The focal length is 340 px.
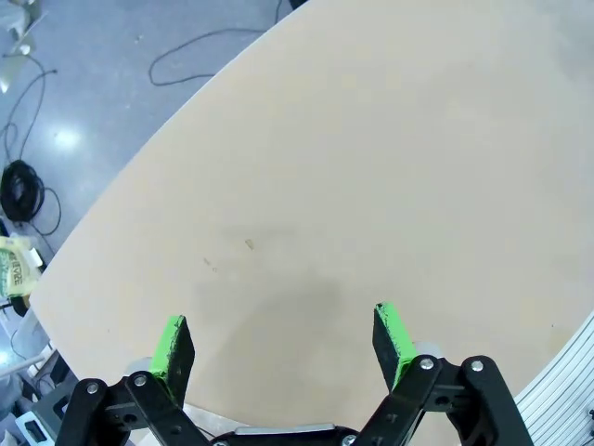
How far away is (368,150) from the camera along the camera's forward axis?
37.6 centimetres

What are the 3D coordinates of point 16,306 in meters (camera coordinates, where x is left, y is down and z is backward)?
(1.639, 0.458, -1.436)

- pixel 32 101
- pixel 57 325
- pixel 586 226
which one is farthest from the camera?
pixel 32 101

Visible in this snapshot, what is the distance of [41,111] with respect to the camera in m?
1.483

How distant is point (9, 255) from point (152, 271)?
1.471 meters

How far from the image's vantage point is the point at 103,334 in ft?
1.375

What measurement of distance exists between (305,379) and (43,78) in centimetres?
219.7

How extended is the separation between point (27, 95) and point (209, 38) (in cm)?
129.5

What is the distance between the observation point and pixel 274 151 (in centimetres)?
38.7

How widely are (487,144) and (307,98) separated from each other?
9.04 inches

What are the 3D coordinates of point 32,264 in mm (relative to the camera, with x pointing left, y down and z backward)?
(1358, 189, -1350)

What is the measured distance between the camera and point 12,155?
1519 millimetres

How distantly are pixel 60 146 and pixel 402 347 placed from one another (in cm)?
193.8

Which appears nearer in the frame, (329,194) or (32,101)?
(329,194)

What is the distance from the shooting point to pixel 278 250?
1.276 ft

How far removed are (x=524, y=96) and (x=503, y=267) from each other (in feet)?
0.760

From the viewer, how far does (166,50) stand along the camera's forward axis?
1.381m

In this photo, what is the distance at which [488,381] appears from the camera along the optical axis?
0.082 m

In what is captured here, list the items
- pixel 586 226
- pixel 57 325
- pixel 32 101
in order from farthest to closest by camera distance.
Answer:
1. pixel 32 101
2. pixel 57 325
3. pixel 586 226

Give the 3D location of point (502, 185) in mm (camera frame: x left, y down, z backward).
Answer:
(-254, -52, -359)

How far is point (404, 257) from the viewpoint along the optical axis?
37.4 cm

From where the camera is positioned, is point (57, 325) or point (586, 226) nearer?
point (586, 226)

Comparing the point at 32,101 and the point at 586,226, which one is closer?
the point at 586,226
